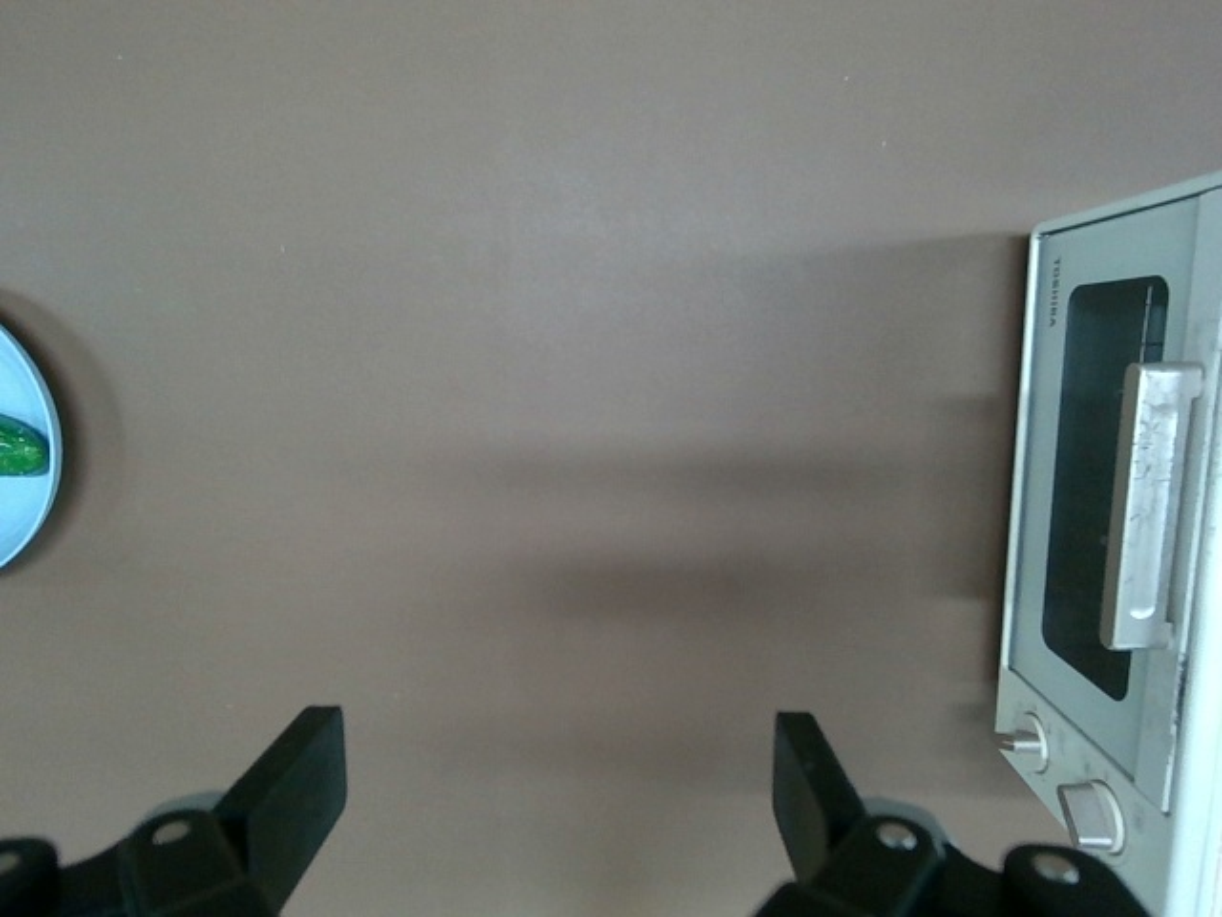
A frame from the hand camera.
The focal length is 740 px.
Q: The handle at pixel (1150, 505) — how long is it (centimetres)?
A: 13.6 cm.
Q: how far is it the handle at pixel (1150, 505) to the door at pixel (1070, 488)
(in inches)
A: 4.3 in.
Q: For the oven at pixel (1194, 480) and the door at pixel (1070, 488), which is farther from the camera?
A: The door.
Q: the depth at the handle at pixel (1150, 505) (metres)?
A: 0.330 m.
